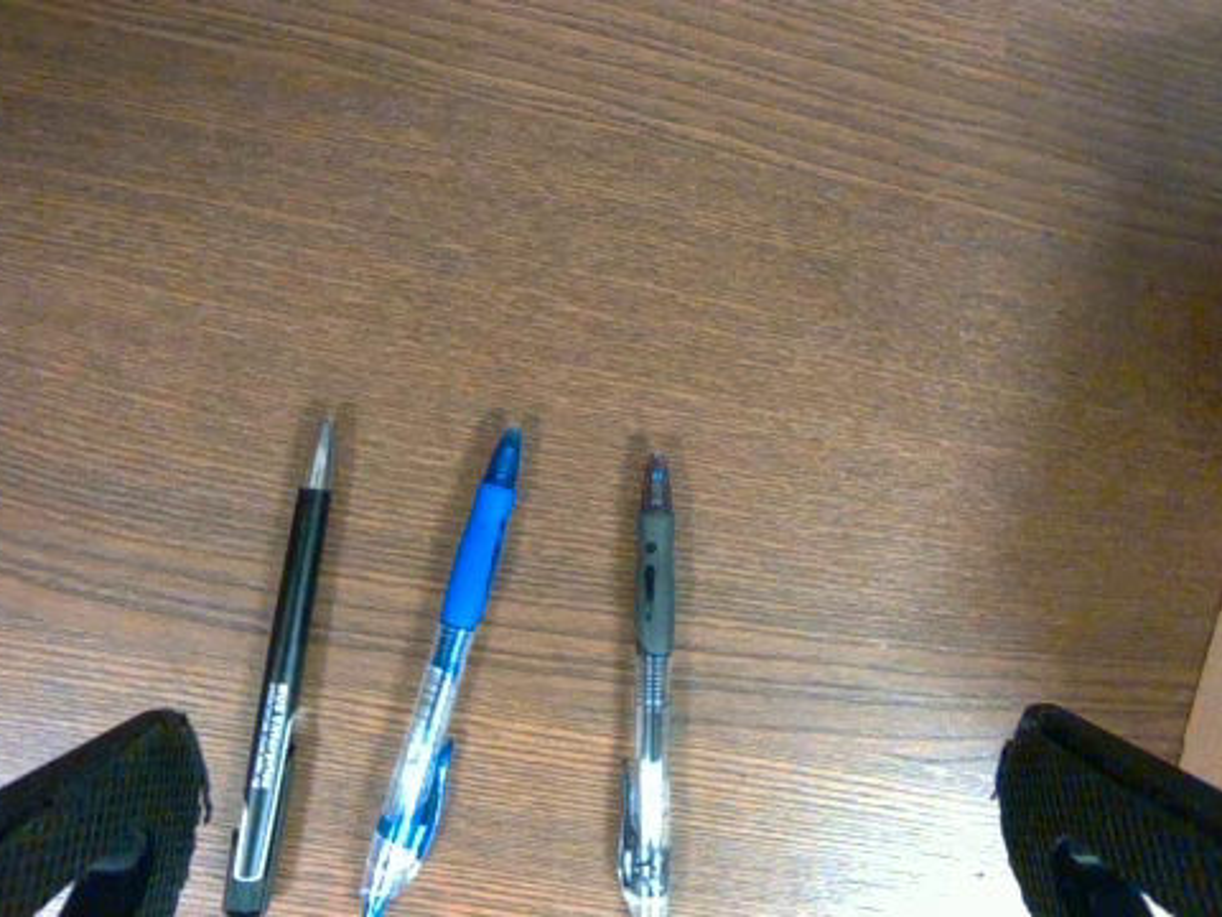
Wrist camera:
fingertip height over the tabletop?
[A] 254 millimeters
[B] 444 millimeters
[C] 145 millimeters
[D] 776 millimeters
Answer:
[C] 145 millimeters
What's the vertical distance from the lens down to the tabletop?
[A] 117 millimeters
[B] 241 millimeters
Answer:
[B] 241 millimeters
